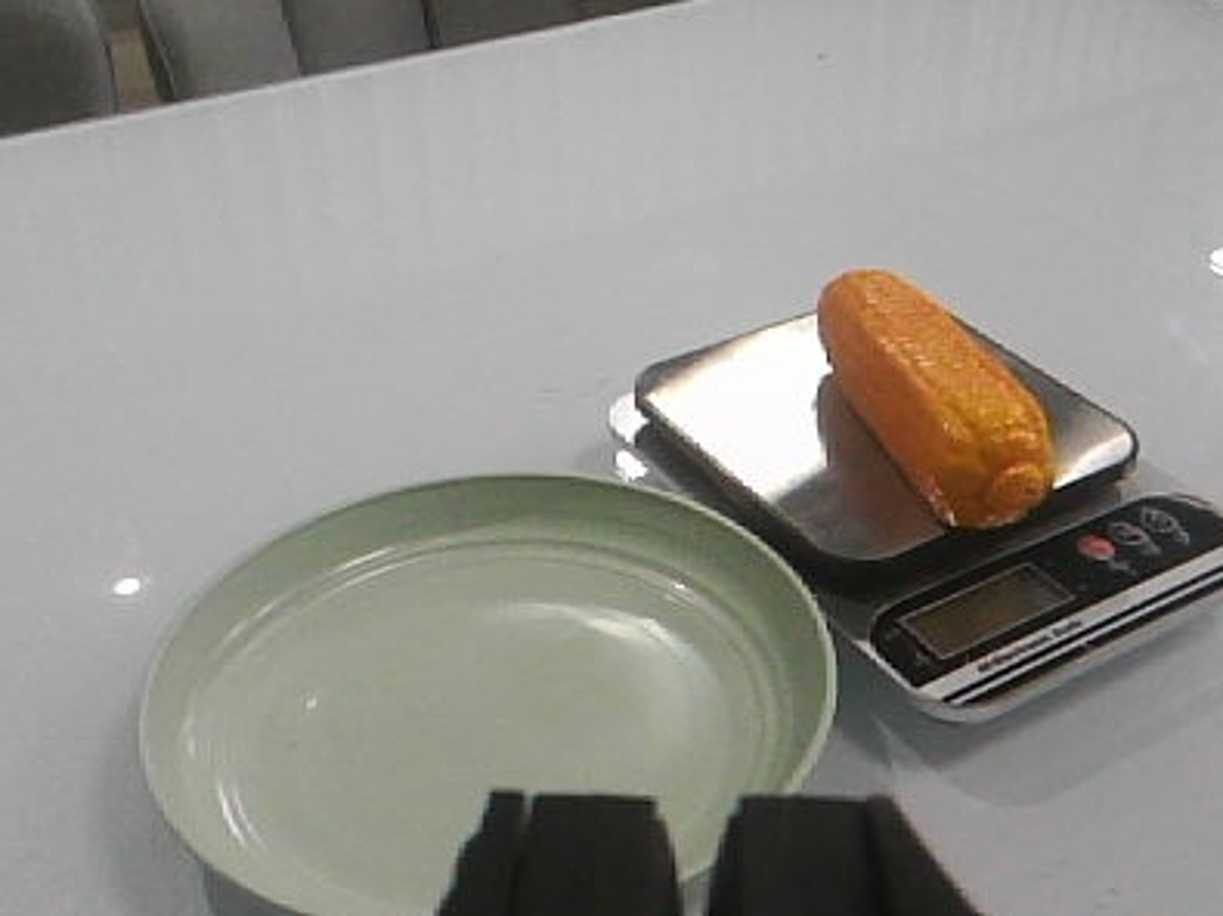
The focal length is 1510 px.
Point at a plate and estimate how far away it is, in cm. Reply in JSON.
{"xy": [450, 645], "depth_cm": 47.8}
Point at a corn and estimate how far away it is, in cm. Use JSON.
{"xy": [964, 431], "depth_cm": 45.7}
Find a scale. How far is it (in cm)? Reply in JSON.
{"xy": [979, 623], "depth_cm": 46.5}
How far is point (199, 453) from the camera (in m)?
0.58
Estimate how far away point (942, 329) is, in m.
0.50
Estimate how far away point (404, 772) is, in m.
0.43
